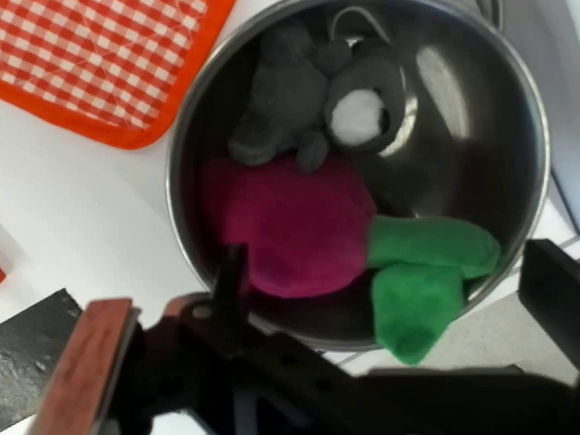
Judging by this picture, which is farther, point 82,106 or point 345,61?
point 82,106

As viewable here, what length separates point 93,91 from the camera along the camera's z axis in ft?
0.663

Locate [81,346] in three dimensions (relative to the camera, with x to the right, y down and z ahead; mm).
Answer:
(-42, 26, 101)

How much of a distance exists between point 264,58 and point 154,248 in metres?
0.104

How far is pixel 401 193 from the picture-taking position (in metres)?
0.209

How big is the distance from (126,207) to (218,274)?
106 mm

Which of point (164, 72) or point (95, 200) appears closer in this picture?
point (164, 72)

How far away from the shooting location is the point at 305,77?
0.573ft

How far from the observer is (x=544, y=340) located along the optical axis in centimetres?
138.4

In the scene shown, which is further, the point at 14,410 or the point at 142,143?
the point at 14,410

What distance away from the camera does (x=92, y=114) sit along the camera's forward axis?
205 mm

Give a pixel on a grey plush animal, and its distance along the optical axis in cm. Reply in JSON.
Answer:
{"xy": [290, 90], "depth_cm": 17.6}

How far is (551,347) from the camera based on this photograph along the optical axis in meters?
1.391

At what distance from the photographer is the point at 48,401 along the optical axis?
87 millimetres

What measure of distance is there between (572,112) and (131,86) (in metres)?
0.167

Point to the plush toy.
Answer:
(298, 235)

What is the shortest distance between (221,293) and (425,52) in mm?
119

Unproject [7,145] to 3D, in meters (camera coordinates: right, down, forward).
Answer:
(-0.117, -0.030, 0.210)

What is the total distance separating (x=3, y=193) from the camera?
21.7cm
